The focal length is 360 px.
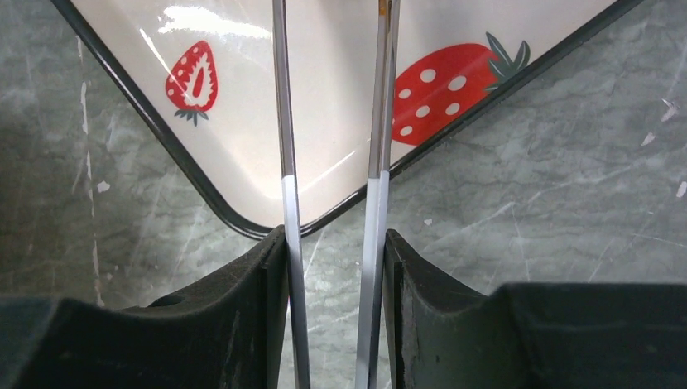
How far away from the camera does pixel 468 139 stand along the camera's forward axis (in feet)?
0.62

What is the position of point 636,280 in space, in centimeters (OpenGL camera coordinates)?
(15.9, -4.7, -18.9)

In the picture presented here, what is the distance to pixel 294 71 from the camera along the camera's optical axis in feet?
0.64

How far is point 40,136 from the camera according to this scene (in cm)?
22.8

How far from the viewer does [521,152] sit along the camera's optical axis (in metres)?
0.19

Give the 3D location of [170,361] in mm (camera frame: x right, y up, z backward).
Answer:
(-25, -24, -53)

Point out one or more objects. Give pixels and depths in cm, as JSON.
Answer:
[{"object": "strawberry-print tray", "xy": [326, 103], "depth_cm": 19.5}]

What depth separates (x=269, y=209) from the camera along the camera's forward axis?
203 mm

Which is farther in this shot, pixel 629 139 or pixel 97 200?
pixel 97 200

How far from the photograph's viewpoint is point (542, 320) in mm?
32

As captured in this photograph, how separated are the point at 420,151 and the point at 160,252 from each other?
17.4cm

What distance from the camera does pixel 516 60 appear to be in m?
0.17

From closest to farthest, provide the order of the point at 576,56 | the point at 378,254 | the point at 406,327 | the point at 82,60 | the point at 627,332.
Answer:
1. the point at 627,332
2. the point at 406,327
3. the point at 378,254
4. the point at 576,56
5. the point at 82,60

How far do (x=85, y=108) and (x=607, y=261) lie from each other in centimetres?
31.5

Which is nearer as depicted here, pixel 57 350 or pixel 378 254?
pixel 57 350

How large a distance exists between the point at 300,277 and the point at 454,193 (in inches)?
4.15

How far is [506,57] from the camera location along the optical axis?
175 mm
